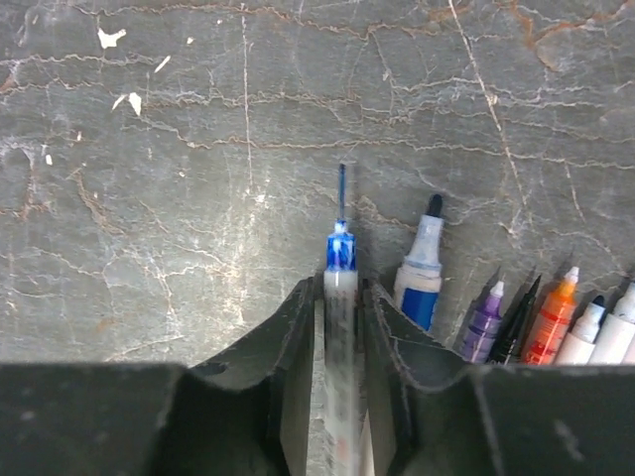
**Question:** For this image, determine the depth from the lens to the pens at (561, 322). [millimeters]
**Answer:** 134 mm

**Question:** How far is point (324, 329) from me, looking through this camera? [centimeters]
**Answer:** 14.2 cm

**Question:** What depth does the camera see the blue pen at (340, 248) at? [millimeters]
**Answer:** 138 mm

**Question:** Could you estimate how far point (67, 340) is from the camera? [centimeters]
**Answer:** 17.7 cm

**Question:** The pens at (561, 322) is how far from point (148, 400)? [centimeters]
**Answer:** 13.7 cm

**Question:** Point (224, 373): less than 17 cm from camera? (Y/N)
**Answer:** Y

